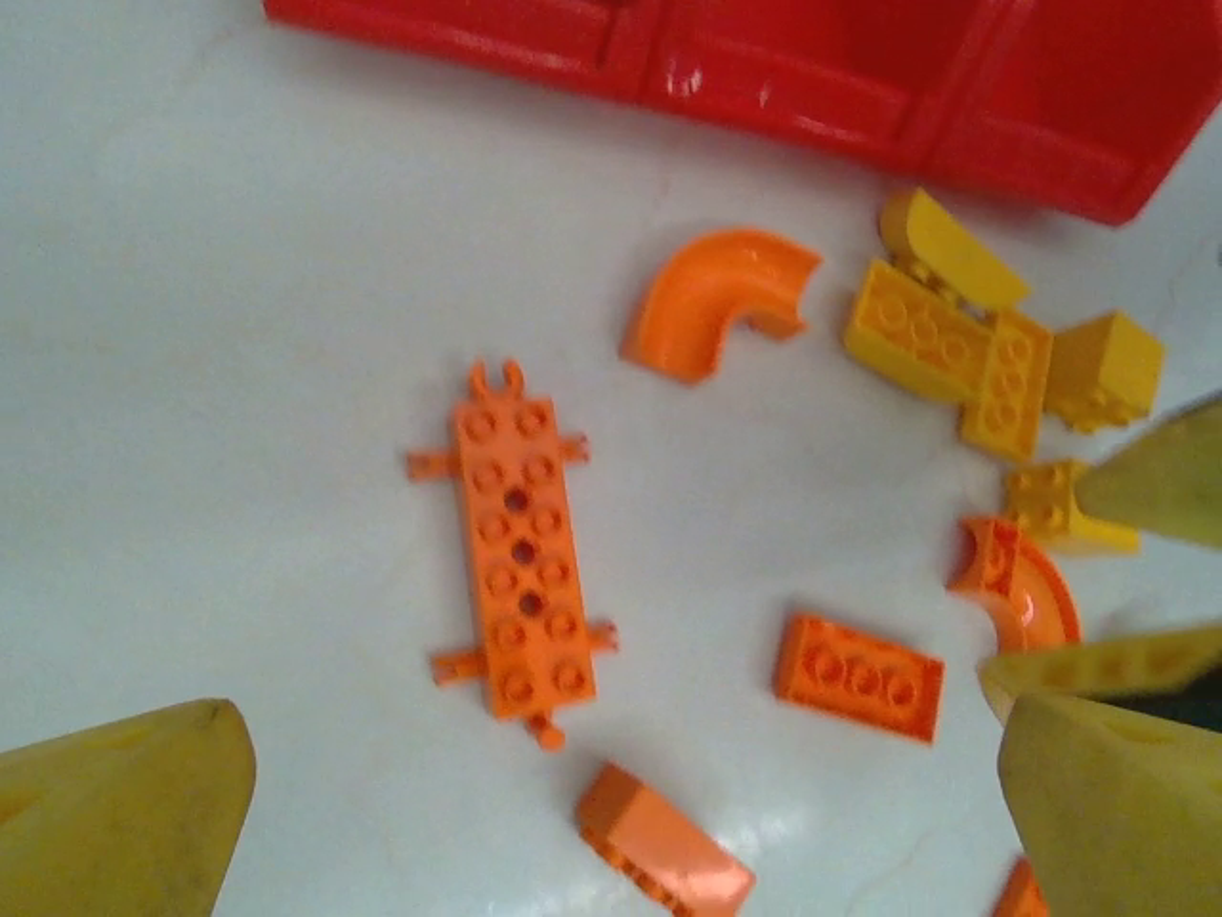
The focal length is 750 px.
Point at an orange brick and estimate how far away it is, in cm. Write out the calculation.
Location: (837, 669)
Endpoints: (849, 717), (873, 636)
Size in pixels = √((873 - 849)² + (717 - 636)²) = 84 px
True size ≈ 3.0 cm
Distance = focal length · true size / size in pixels = 750 · 3.0 / 84 = 26.8 cm
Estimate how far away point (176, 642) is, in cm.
21.0
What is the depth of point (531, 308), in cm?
26.4
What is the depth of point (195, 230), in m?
0.230
